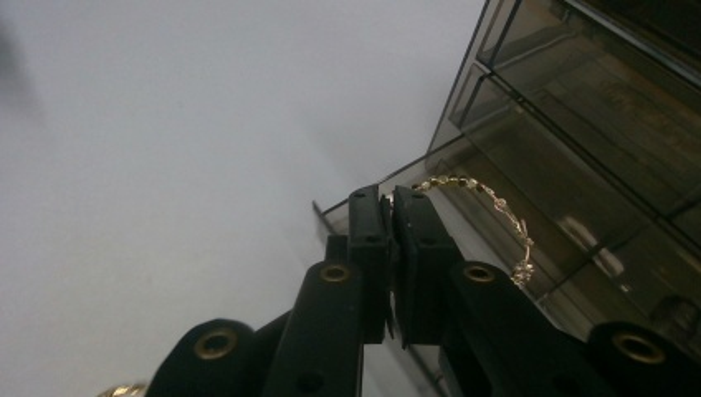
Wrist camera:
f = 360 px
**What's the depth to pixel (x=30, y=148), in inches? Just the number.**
7.5

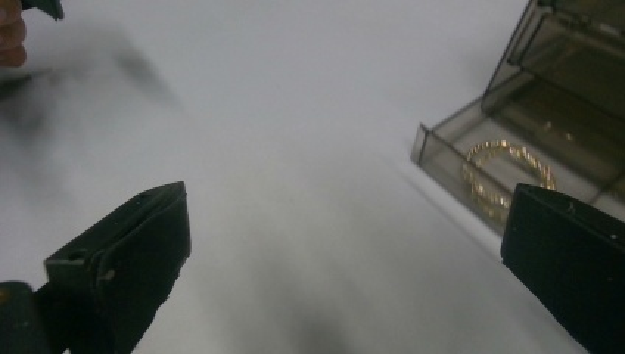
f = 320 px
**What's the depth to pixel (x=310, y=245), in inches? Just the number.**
6.5

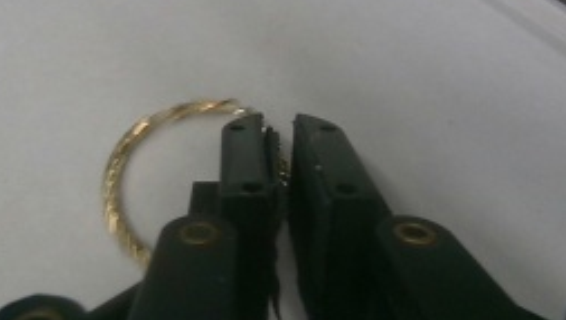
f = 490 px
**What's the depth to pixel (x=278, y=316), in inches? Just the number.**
4.2

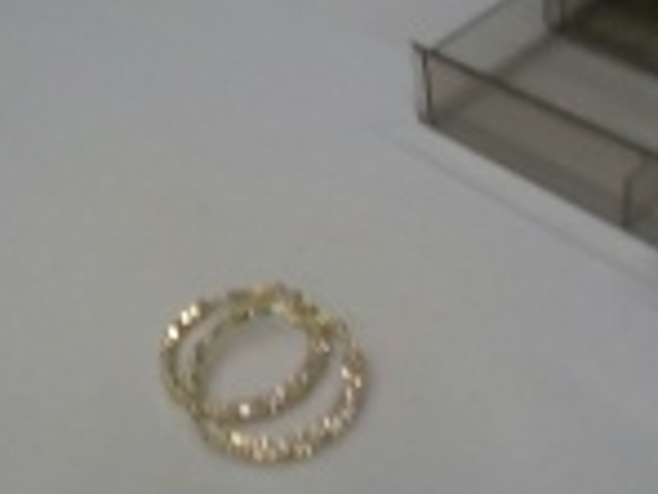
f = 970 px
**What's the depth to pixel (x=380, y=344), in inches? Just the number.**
9.8

